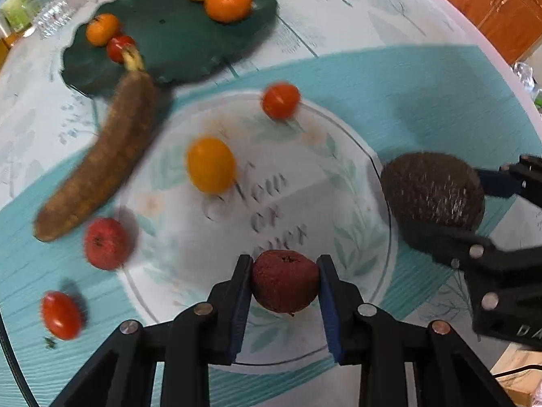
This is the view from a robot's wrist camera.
Relative to the small dark red fruit at 284,285, does the tomato at 280,99 belong to the foreground or the background of the shot?
(A) the background
(B) the foreground
(A) the background
Suppose the picture is rotated 270 degrees counterclockwise. Is the brown banana then in the bottom or top half?
(A) top
(B) bottom
(A) top
Is the tomato at 280,99's pixel column index in the image higher than the brown banana's?
(A) yes
(B) no
(A) yes
